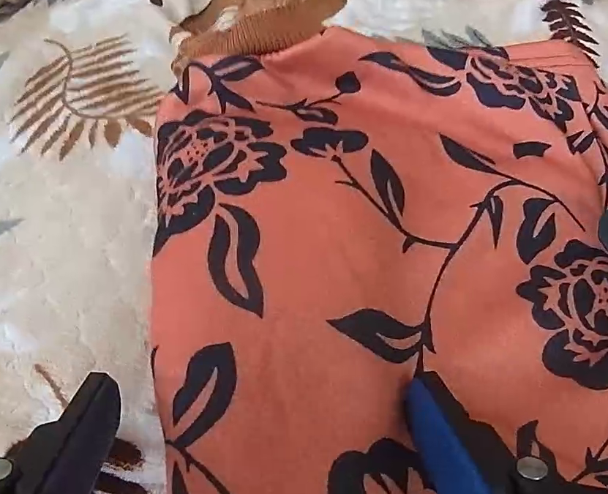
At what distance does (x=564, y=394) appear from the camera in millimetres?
115

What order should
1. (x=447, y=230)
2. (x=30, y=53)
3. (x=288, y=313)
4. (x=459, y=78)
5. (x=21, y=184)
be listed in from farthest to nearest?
1. (x=30, y=53)
2. (x=21, y=184)
3. (x=459, y=78)
4. (x=447, y=230)
5. (x=288, y=313)

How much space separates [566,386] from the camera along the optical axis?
0.383ft

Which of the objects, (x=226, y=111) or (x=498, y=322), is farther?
(x=226, y=111)

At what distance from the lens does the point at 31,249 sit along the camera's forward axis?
0.672ft

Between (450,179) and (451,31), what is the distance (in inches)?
8.58

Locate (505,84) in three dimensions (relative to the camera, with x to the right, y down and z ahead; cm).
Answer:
(9.7, -7.7, 18.9)

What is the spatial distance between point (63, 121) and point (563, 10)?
448 mm

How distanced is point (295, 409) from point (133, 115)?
0.754 feet

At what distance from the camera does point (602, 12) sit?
35.1 cm

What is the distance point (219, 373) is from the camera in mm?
104

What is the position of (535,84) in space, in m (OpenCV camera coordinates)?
(0.115, -0.079, 0.190)

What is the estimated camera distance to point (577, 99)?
7.27 inches

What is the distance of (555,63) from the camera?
210mm

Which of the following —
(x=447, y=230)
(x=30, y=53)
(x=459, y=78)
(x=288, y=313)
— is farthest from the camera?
(x=30, y=53)

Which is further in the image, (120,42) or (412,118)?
(120,42)

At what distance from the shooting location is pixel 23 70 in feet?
1.001

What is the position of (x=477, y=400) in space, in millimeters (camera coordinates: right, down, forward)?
(51, 44, 118)

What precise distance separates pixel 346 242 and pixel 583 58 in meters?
0.211

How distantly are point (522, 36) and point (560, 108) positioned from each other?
0.591 ft

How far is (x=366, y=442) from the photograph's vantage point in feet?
0.321

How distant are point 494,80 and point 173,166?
0.499 feet

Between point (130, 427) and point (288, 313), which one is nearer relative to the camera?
point (288, 313)
